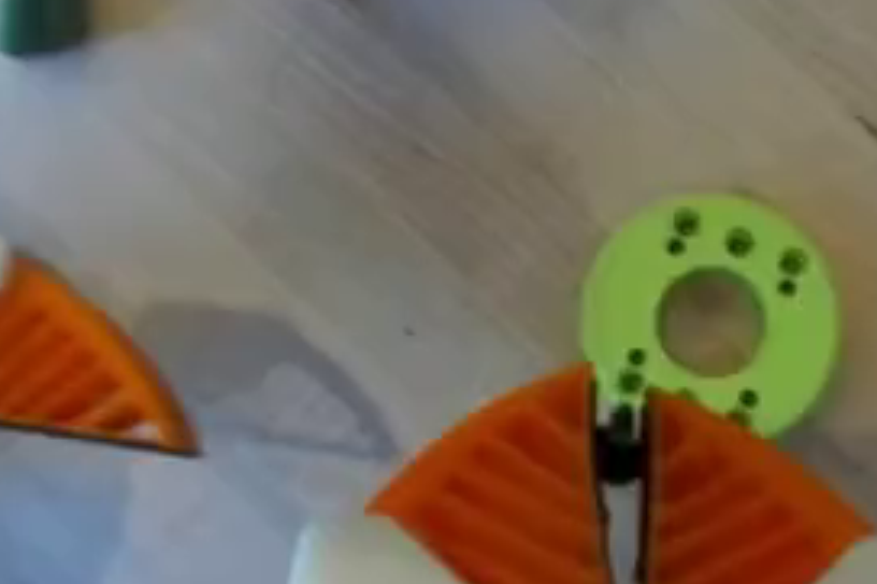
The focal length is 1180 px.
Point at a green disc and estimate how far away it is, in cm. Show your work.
Location: (707, 230)
Edges: (584, 288), (835, 329)
Span in the image = sqrt((835 - 584)^2 + (329 - 288)^2) = 254 px
Physical span ≈ 8.6 cm
Distance = focal length * physical span / span in the image = 1180 * 8.6 / 254 = 40.0 cm
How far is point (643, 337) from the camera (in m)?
0.401
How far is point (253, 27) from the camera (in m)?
0.431
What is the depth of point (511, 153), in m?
0.425
